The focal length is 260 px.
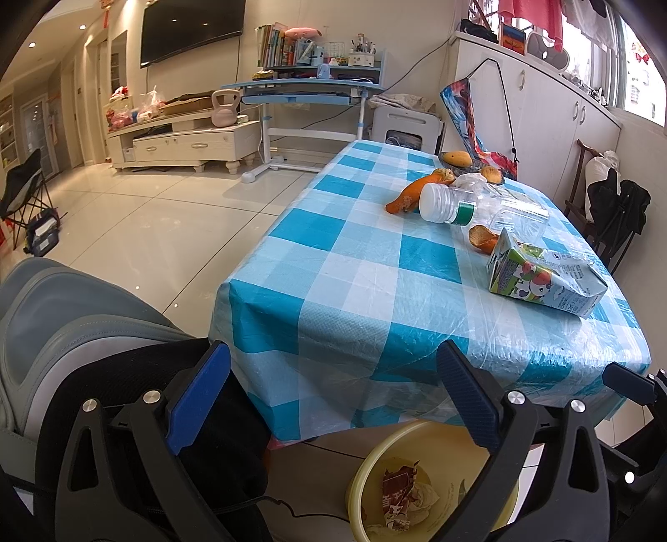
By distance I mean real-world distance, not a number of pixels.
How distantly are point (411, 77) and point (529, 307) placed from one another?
1518 mm

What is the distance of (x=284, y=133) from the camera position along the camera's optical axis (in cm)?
138.9

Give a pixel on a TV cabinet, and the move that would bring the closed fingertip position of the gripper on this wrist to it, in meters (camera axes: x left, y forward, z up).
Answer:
(183,141), offset (0.988, 1.210, 0.896)

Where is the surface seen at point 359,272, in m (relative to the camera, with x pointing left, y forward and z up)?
(-0.020, 0.185, -0.001)

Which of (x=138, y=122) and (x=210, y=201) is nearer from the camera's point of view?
(x=210, y=201)

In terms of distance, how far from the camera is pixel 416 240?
0.23 m

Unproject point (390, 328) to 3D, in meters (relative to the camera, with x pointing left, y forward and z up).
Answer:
(-0.035, 0.149, -0.034)

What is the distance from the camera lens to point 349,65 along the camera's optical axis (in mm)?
1086

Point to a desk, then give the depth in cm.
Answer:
(308, 91), 102.3 cm

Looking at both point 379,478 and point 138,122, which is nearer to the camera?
point 379,478

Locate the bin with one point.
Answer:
[429, 483]

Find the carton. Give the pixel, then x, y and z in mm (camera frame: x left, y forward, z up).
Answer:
(546, 281), at (-168, 149, -8)

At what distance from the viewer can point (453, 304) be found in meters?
0.17

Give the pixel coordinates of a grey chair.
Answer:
(58,316)

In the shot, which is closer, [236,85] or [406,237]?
[406,237]

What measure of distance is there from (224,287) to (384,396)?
5.87 inches

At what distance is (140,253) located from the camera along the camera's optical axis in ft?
2.82

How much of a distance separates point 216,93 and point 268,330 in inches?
61.79

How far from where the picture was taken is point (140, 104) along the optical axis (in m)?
1.36

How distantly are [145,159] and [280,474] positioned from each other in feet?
7.19

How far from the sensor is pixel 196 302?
27.70 inches

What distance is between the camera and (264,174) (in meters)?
1.45
